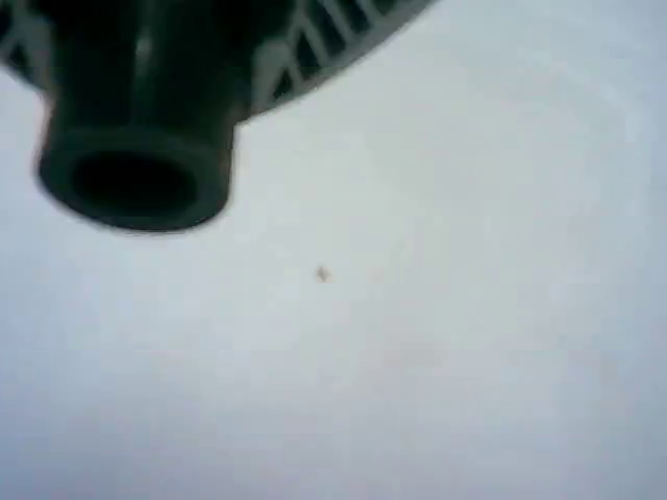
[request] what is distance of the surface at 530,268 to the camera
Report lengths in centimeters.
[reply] 20.2
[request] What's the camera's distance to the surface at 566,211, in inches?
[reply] 7.5
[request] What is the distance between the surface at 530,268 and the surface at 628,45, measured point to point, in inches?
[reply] 3.5
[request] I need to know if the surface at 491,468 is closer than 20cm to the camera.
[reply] no
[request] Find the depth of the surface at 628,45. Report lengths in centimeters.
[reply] 16.3
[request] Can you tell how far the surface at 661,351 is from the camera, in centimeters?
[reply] 21.7
